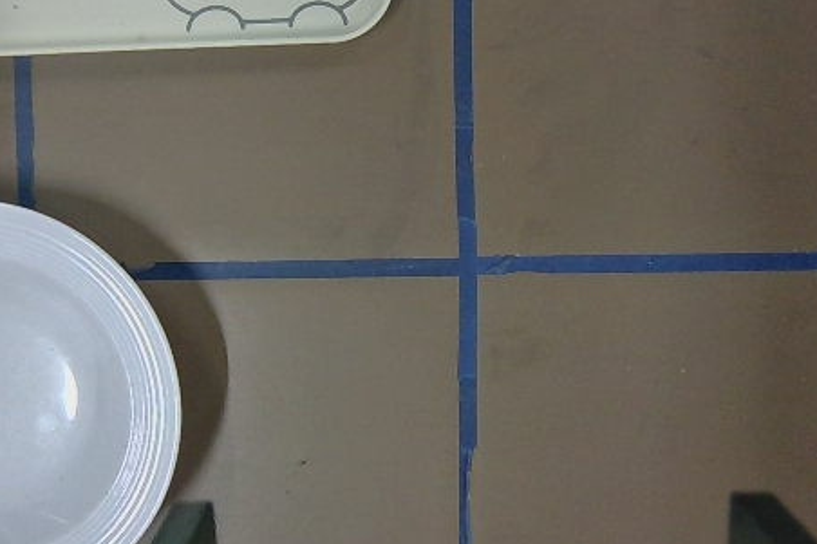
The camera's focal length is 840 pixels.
jaw tips to the white round plate at pixel (0, 394) forward along the approach axis: 30.3 cm
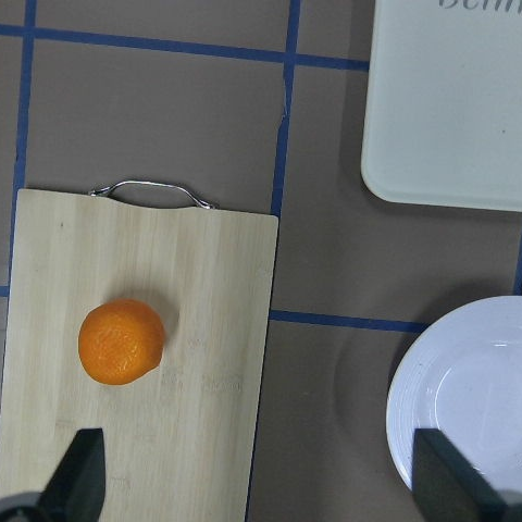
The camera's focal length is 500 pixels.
jaw tips to the orange at pixel (121, 332) forward along the approach axis: 24.4 cm
